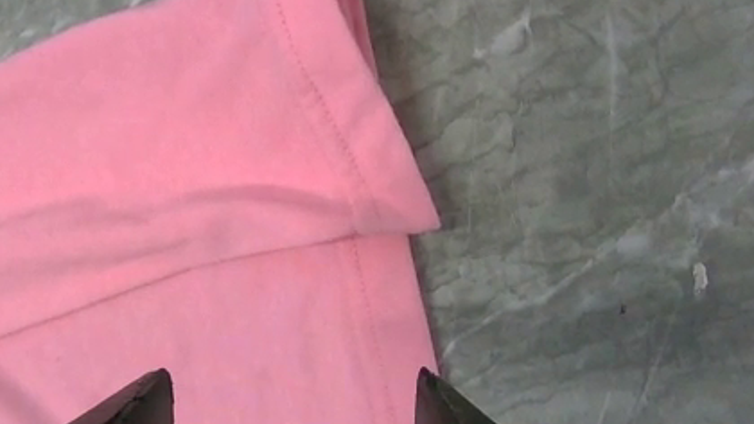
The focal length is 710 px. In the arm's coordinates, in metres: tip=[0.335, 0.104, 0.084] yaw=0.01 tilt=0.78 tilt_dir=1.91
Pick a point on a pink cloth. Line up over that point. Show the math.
Pink cloth: at (180, 189)
Spot straight below the gripper: (372, 330)
Offset right in the picture: about -0.062 m
Offset up in the picture: about 0.043 m
Picture right, in the arm's axes = (cos(yaw), sin(yaw)) = (cos(0.01), sin(0.01)) = (1.000, 0.010)
Picture up, in the arm's axes = (-sin(yaw), cos(yaw)) = (-0.010, 1.000)
Move = offset right * picture right + offset up * picture up = -0.062 * (1.000, 0.010) + 0.043 * (-0.010, 1.000) = (-0.062, 0.042) m
Target = tip + move = (0.335, 0.104) + (-0.062, 0.042) = (0.273, 0.146) m
Length of the move = sqrt((-0.062)^2 + 0.042^2) = 0.075 m
Already lined up (within 0.02 m)? 0.075 >= 0.02, so no
